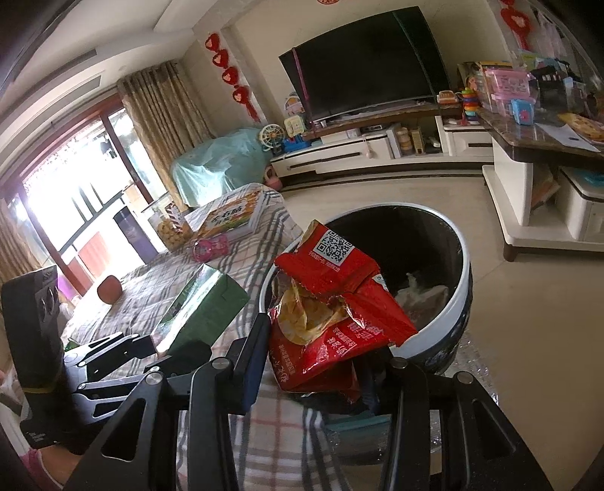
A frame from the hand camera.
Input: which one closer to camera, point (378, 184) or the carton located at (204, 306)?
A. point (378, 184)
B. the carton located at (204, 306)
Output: B
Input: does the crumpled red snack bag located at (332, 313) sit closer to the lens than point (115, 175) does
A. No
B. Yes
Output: B
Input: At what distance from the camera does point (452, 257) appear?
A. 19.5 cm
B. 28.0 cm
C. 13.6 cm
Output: A
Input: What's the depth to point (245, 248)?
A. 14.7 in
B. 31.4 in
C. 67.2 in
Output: A
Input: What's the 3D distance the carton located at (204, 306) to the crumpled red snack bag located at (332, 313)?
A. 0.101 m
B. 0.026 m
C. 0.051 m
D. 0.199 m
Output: A
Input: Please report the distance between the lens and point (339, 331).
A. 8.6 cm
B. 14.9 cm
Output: A
